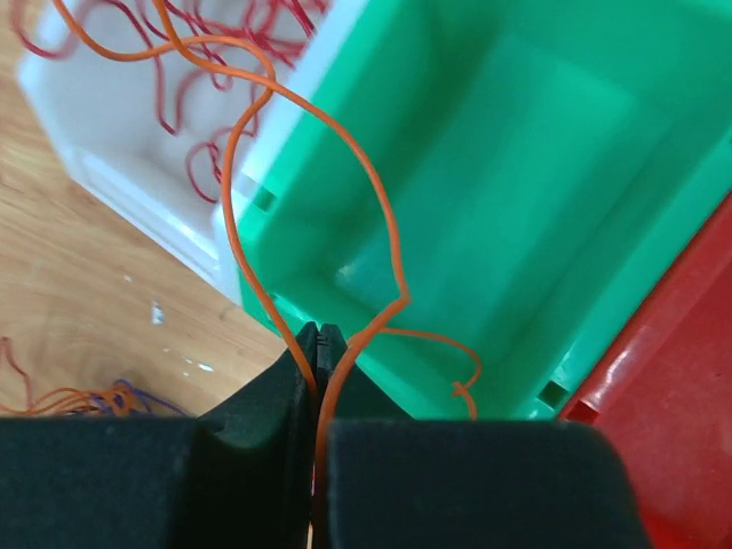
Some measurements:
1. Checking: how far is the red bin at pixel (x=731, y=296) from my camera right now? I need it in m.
Roughly 0.206m.
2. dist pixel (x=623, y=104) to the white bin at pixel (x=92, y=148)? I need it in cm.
Roughly 24.4cm.
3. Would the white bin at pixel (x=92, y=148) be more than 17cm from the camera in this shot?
Yep.
